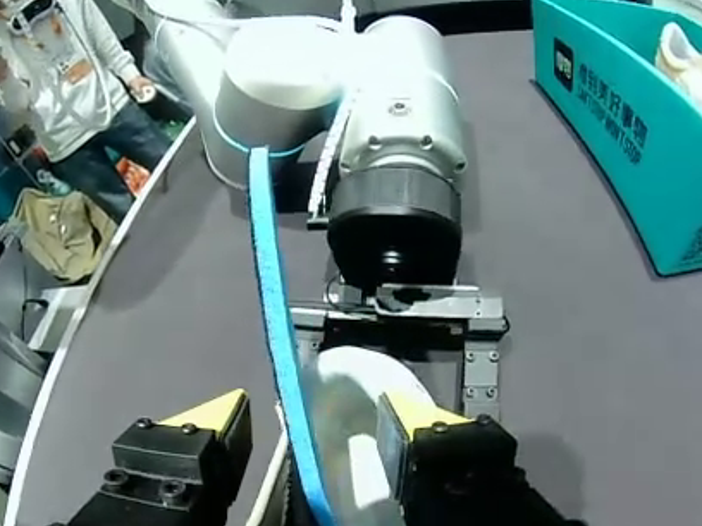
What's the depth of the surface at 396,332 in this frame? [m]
0.234
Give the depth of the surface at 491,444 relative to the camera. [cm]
8.0
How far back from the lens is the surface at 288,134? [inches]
11.6
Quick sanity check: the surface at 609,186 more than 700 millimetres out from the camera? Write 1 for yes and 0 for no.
0
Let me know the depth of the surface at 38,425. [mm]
274
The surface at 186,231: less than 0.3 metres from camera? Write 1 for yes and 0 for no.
0
